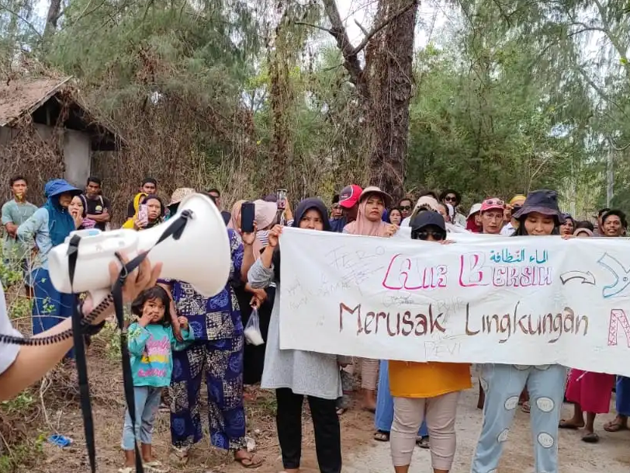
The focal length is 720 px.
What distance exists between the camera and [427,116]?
1733 cm

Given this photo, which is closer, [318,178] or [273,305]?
[273,305]

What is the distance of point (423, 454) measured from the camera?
5.35 metres

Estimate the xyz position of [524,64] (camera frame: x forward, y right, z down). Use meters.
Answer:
(10.09, 2.83, -2.33)

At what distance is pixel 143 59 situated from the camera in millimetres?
13013

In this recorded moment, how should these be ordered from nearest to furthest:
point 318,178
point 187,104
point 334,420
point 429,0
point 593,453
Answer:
point 334,420 → point 593,453 → point 429,0 → point 318,178 → point 187,104

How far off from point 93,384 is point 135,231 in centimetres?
458

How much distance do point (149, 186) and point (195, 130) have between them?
19.9 feet

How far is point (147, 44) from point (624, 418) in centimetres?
871

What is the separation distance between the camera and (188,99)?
541 inches

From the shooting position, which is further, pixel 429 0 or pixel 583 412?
pixel 429 0

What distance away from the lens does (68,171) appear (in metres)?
15.7

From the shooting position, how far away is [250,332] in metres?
5.44

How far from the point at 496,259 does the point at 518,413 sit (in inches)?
110

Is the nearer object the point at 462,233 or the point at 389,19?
the point at 462,233

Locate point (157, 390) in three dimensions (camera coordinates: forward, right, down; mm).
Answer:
(4640, -1042, 1016)

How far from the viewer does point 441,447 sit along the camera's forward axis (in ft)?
14.2

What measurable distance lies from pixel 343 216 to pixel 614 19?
14.4 ft

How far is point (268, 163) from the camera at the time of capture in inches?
465

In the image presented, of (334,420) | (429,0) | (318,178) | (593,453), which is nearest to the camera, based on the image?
(334,420)

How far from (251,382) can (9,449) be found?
2553 mm

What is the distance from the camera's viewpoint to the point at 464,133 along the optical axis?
17263 mm

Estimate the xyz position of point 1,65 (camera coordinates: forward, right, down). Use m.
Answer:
(14.49, -6.47, -3.52)
